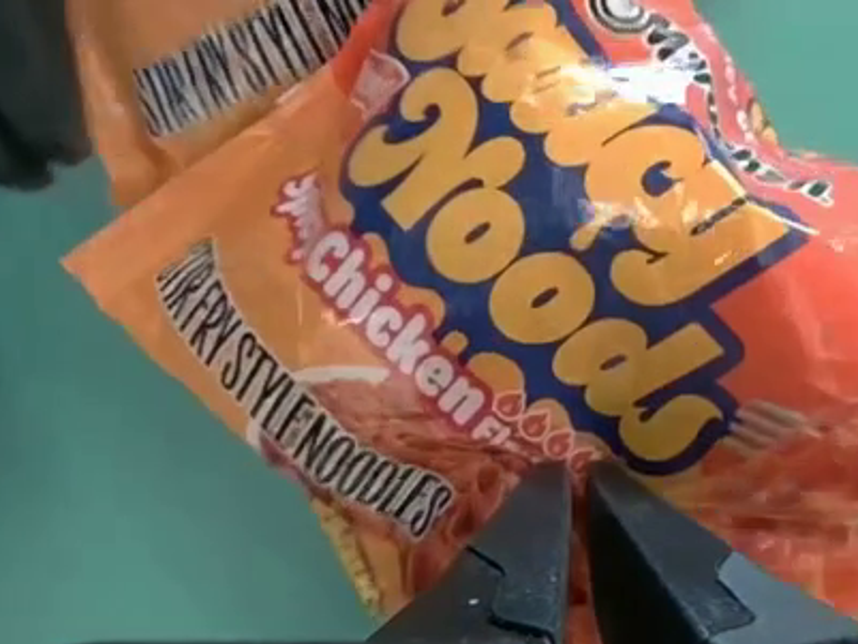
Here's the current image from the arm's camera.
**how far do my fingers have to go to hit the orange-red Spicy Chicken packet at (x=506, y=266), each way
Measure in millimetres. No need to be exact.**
Move 13 mm left, 37 mm up and 2 mm forward.

